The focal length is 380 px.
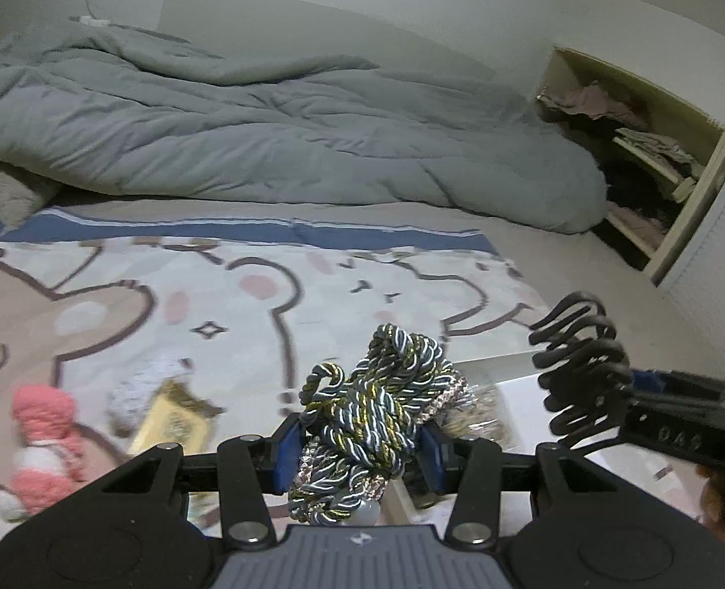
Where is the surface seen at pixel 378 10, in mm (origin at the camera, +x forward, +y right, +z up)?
(957, 54, 916)

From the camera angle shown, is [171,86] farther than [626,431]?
Yes

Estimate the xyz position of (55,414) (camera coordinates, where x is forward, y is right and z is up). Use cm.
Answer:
(20.7, -23.5, -8.4)

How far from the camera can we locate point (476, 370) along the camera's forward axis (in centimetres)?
40.5

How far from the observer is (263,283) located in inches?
18.09

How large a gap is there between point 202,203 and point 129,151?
0.551 feet

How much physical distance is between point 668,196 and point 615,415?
1418mm

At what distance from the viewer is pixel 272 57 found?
0.848 meters

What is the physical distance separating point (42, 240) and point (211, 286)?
0.264 m

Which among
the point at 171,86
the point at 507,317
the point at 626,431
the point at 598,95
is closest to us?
the point at 626,431

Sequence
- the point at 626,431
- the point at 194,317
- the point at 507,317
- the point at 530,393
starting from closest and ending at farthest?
the point at 626,431 → the point at 194,317 → the point at 530,393 → the point at 507,317

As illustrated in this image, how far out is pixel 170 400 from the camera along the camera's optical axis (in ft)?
0.859

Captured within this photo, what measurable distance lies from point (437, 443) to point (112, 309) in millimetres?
392

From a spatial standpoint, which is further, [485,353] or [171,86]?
[171,86]

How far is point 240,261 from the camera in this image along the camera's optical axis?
47.7 cm

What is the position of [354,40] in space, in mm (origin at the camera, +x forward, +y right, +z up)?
(986, -24, 798)

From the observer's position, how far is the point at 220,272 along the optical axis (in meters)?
0.450

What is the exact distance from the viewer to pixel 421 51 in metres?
1.081

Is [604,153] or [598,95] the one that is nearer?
[598,95]

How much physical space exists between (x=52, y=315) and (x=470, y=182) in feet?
2.838

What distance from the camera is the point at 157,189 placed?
0.566m

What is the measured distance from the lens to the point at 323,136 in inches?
28.76

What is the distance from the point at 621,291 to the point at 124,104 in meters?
1.233
